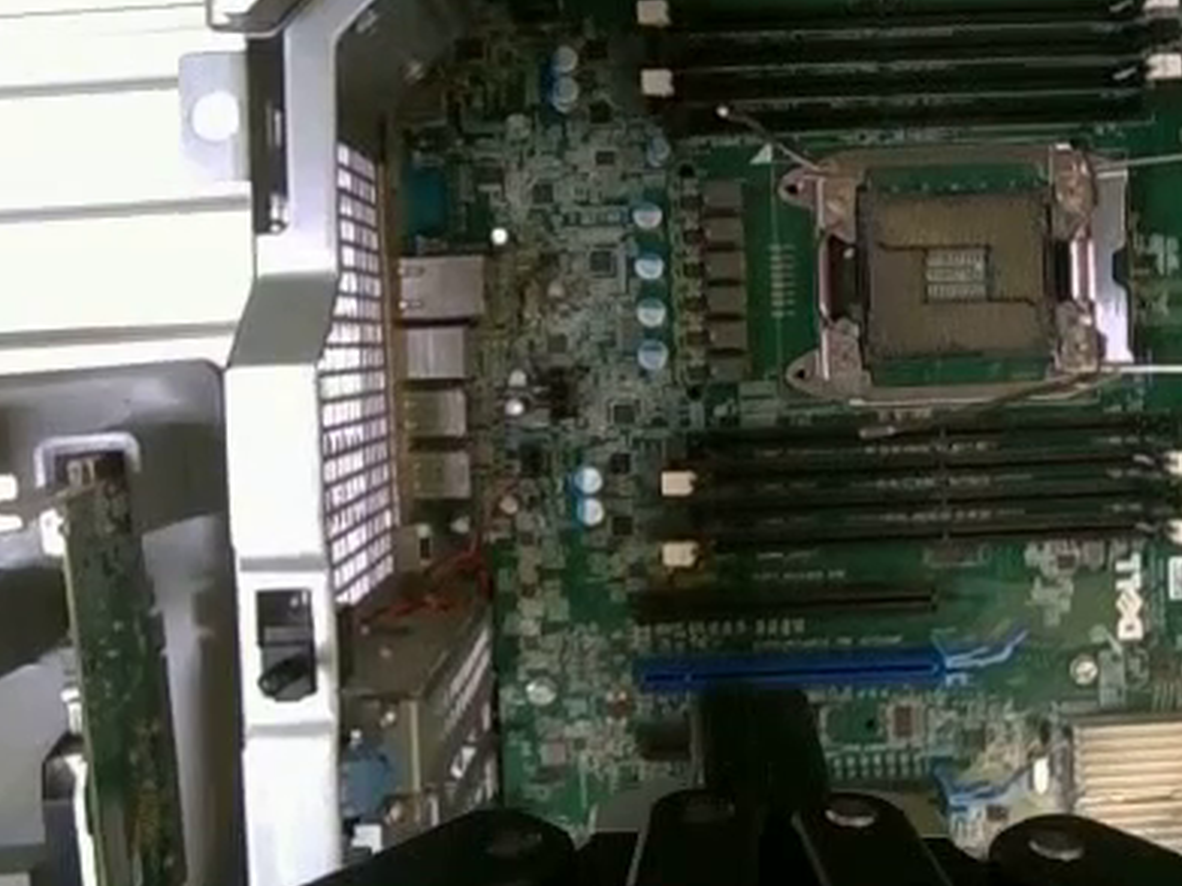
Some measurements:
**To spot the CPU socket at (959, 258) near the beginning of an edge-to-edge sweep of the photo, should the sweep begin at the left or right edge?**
right

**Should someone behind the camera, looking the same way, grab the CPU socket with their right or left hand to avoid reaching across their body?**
right

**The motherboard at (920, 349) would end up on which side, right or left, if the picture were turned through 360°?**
right

